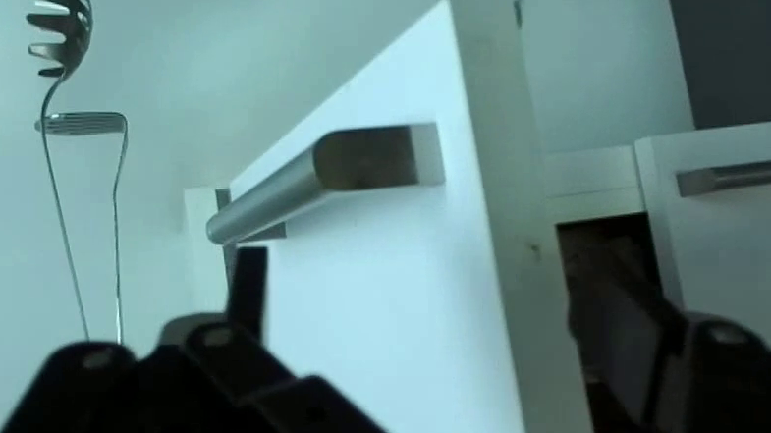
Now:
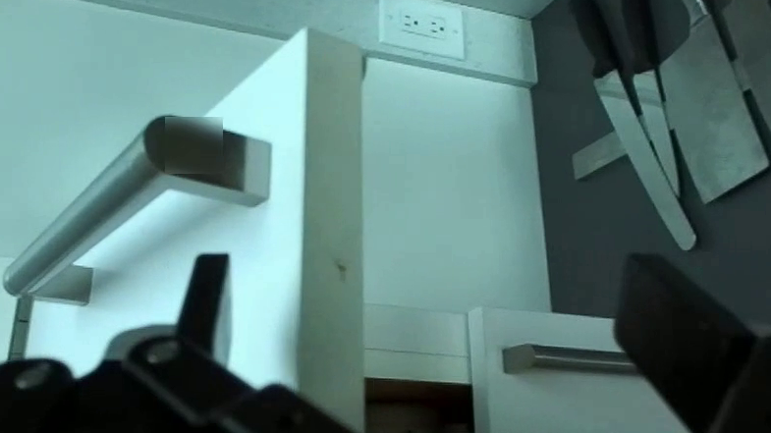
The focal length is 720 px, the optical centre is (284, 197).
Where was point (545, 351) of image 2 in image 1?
[726, 172]
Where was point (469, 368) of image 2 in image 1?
[643, 197]
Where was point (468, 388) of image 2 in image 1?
[643, 215]
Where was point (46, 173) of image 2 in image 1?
[166, 69]
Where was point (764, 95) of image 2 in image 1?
out of view
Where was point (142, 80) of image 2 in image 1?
out of view
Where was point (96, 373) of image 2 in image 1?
on the gripper
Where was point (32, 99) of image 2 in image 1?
out of view
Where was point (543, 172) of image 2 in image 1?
out of view
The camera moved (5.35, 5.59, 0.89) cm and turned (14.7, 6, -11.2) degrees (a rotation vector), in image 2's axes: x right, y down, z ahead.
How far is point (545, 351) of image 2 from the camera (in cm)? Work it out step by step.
In image 1: (726, 172)
Lens distortion: small
Without the rotation = (726, 172) rotated by (-14.7, -6, 11.2) degrees = (621, 433)
Disparity in y = 433 − 351 = 82 px
Pixels from centre = 433 − 197 = 236 px
Depth = (focal length × move down − pixels from centre × move ahead) / disparity = (720 × 5.59 − 236 × 0.89) / 82 = (4024.8 − 210.04) / 82 = 3814.76 / 82 = 46.5 cm
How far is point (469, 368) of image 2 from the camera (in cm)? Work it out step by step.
In image 1: (643, 197)
Lens distortion: small
Without the rotation = (643, 197) rotated by (-14.7, -6, 11.2) degrees = (542, 444)
Disparity in y = 444 − 368 = 76 px
Pixels from centre = 444 − 197 = 247 px
Depth = (focal length × move down − pixels from centre × move ahead) / disparity = (720 × 5.59 − 247 × 0.89) / 76 = (4024.8 − 219.83) / 76 = 3804.97 / 76 = 50.1 cm
